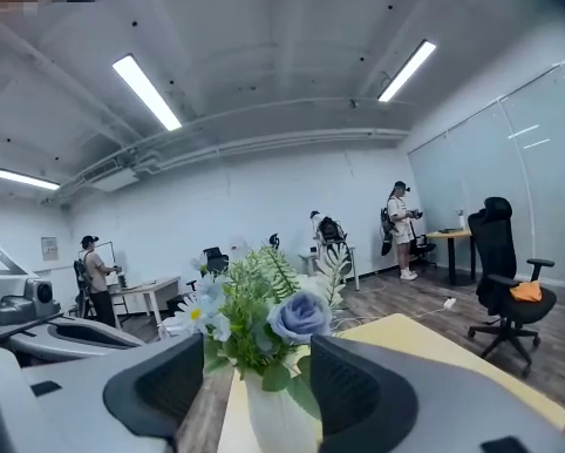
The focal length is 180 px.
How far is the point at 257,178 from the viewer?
366.7 centimetres

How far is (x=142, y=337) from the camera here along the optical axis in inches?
77.65

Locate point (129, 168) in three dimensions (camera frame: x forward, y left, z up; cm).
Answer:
(267.5, 291.9, 124.8)

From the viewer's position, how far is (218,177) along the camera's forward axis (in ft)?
11.63

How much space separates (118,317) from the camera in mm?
2704

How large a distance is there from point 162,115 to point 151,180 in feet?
6.71

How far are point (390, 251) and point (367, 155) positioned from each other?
89.57 inches

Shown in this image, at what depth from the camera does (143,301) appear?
2.94m

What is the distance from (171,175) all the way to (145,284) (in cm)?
236.8

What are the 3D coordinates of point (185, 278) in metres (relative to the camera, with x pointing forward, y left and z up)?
(3.192, 1.971, -1.055)

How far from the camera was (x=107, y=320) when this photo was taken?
1.77 m

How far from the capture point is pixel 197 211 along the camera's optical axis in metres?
3.40

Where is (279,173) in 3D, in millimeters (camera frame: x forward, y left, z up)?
(3755, 45, 1129)

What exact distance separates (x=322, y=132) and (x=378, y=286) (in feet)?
9.93

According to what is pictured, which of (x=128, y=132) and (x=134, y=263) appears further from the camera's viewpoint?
(x=134, y=263)

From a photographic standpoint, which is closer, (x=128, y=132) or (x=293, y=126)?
(x=128, y=132)

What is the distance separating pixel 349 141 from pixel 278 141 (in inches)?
74.88

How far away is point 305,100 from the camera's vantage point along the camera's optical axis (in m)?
2.69

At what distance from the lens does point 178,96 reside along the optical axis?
252.2cm

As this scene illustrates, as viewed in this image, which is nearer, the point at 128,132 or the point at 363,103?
the point at 128,132

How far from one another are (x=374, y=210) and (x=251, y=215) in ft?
8.90
